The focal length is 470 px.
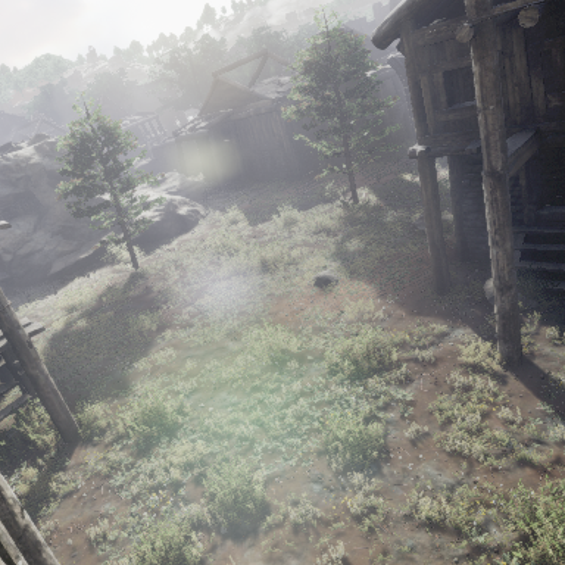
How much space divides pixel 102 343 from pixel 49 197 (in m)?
13.3

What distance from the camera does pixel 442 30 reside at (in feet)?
28.3

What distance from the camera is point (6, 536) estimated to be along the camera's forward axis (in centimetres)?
367

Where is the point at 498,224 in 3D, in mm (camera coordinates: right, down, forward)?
(4187, -1244, 10068)

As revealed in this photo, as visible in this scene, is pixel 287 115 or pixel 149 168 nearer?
pixel 287 115

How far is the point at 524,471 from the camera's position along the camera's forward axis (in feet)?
29.5

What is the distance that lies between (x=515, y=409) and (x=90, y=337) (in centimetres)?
1261

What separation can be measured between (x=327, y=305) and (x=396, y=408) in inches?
198

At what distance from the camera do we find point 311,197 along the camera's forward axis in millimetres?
25773

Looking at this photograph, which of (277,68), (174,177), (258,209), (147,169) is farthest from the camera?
(277,68)

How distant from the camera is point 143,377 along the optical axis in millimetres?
13568

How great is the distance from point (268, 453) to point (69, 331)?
402 inches

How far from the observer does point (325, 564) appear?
7959 mm

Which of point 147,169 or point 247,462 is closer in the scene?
point 247,462

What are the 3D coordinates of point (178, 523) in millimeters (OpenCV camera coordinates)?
(-1931, 4236, 8936)

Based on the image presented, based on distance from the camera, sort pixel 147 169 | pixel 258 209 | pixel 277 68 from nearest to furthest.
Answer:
pixel 258 209 → pixel 147 169 → pixel 277 68

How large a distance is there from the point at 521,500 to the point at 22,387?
1152 centimetres

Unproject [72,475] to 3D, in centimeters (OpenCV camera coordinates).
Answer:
(-464, 419, 1042)

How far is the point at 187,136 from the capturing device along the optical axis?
3288 cm

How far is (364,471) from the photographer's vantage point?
948cm

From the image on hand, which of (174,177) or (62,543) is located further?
(174,177)

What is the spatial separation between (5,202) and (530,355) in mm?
24408

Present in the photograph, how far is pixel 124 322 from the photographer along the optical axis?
16.8 metres
